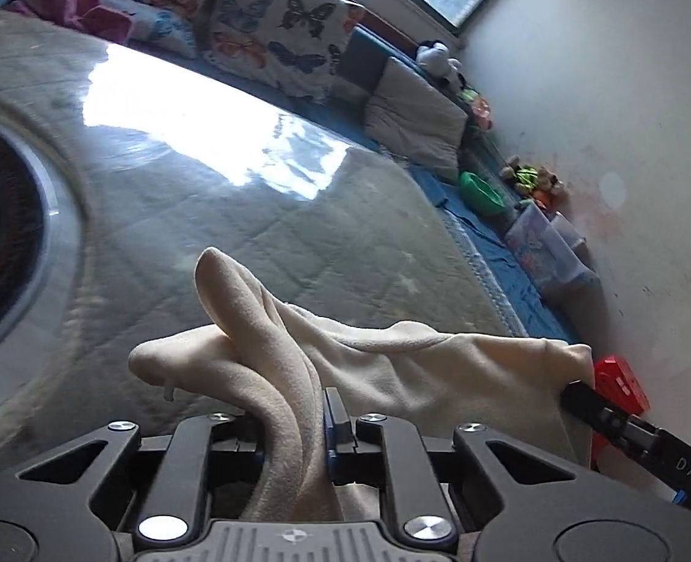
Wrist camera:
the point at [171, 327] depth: 23.2 cm
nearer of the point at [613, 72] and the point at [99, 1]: the point at [99, 1]
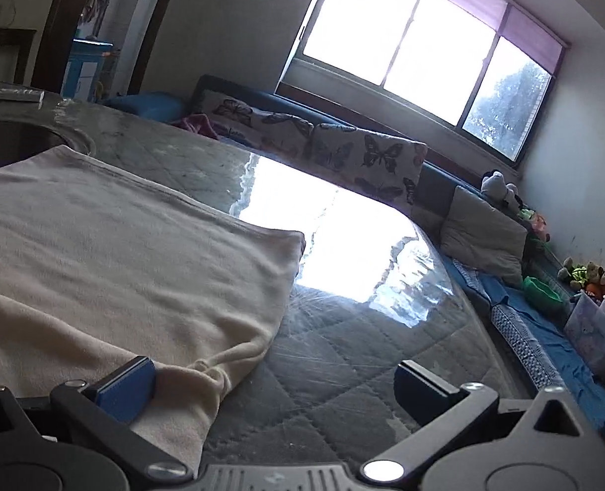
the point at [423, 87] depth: 258.9 cm
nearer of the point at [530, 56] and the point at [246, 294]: the point at [246, 294]
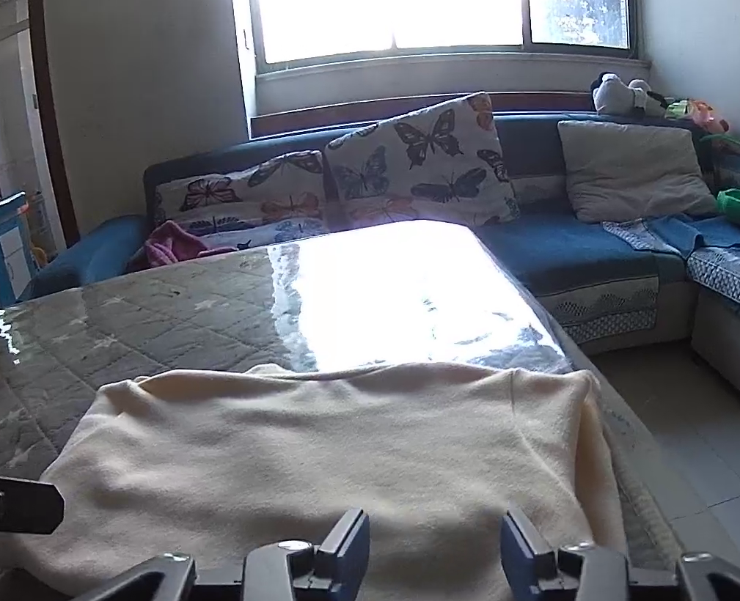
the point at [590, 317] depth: 143.8 cm
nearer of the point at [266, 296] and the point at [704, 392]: the point at [266, 296]
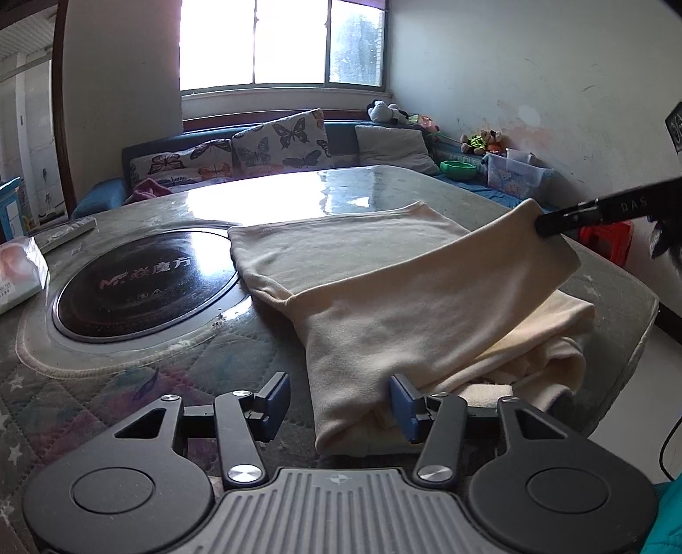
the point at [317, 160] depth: 196.9 cm
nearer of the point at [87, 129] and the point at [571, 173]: the point at [87, 129]
